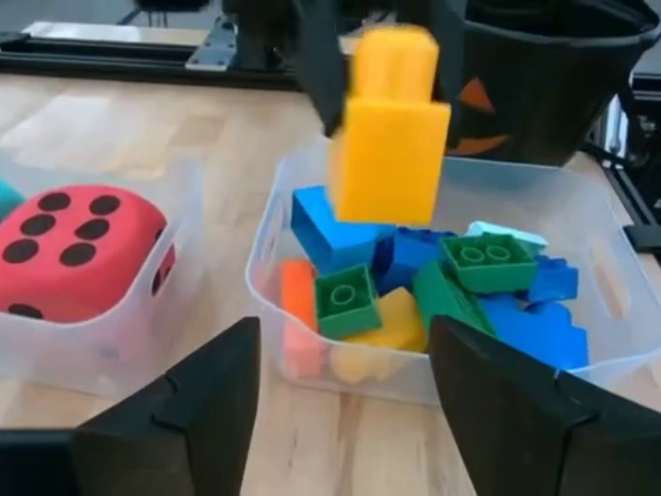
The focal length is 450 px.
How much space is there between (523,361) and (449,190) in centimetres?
25.7

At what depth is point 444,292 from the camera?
0.779ft

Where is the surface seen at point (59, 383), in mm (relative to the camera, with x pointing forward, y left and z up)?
(244, 156, -78)

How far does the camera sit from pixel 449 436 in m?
0.246

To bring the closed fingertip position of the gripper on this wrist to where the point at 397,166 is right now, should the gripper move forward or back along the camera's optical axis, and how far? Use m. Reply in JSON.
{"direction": "forward", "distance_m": 0.031}

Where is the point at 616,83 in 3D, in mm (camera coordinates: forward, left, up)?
(336, -206, 119)

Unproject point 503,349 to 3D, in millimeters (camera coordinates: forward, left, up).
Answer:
(86, -32, -19)

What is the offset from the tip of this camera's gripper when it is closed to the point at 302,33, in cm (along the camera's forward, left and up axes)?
(3.3, 1.2, 8.9)

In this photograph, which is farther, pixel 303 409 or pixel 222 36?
pixel 222 36

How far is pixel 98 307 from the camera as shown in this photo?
0.687 ft

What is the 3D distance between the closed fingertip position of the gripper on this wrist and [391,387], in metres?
0.150

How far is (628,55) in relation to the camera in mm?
317

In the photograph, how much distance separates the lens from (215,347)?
3.33 inches

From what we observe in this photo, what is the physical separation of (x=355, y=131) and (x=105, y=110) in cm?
44.6

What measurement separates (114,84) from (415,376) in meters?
0.498

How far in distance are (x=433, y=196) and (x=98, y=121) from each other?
0.440m

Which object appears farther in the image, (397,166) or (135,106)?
(135,106)

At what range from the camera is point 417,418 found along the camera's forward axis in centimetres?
25.2

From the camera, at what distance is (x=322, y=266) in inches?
10.50

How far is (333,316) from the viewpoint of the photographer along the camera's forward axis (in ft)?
0.770

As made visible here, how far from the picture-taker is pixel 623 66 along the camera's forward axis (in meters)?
0.323

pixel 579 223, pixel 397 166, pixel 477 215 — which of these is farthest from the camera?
pixel 477 215

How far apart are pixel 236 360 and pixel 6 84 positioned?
0.611 metres

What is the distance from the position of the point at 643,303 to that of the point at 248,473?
21.3 cm

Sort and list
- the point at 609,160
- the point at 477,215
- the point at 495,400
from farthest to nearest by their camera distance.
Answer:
the point at 609,160, the point at 477,215, the point at 495,400

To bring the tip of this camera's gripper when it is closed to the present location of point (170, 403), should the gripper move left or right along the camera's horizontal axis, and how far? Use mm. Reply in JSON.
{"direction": "left", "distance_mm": 26}

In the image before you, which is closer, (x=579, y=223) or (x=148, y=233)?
(x=148, y=233)
